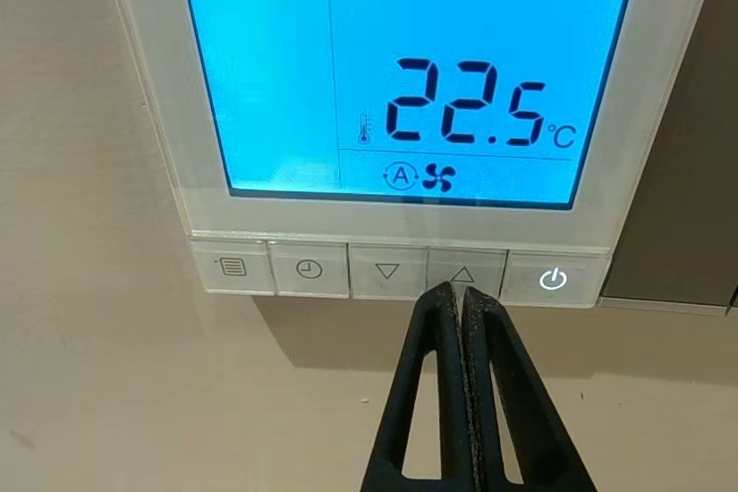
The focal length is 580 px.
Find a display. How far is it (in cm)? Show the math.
Position in the image: (416, 97)
Edge pixels: (210, 101), (600, 101)
Apparent size = 600 − 210 = 390 px
Real size ≈ 6.5 cm
Distance from the camera = focal length × real size ÷ apparent size = 580 × 6.5 ÷ 390 = 9.7 cm
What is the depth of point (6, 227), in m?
0.139
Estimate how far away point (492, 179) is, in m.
0.107
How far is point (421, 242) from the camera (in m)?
0.117
